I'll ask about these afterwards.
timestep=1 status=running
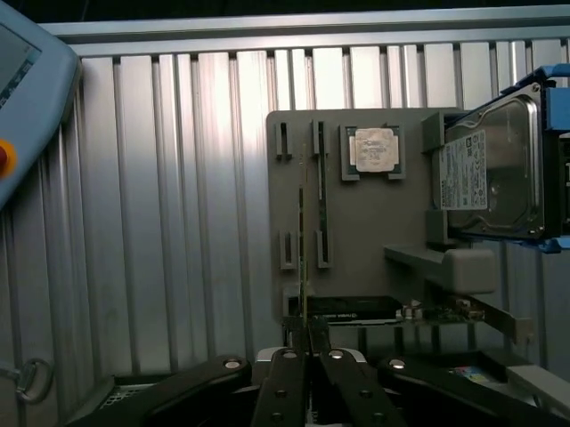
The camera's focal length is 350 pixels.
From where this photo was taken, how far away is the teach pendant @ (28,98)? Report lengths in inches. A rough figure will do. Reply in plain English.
I'd estimate 13 inches.
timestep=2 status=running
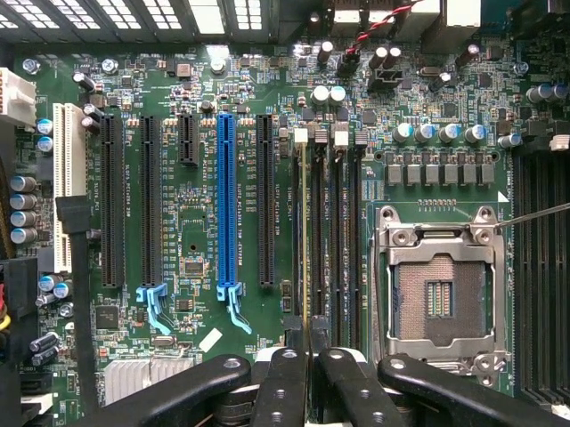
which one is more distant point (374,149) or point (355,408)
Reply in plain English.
That's point (374,149).
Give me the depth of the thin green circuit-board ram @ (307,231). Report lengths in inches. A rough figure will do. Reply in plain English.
Close to 8 inches.
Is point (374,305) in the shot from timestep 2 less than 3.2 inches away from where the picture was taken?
No.
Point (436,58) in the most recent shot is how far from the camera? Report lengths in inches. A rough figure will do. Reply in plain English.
Roughly 8 inches from the viewpoint.
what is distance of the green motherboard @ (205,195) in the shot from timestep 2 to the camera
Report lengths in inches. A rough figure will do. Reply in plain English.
The green motherboard @ (205,195) in the shot from timestep 2 sits about 8 inches away.
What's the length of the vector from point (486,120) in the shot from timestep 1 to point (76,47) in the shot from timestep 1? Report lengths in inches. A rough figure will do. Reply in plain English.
I get 16 inches.
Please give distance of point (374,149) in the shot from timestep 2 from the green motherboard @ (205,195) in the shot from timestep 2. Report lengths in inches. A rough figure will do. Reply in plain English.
About 4 inches, straight-line.
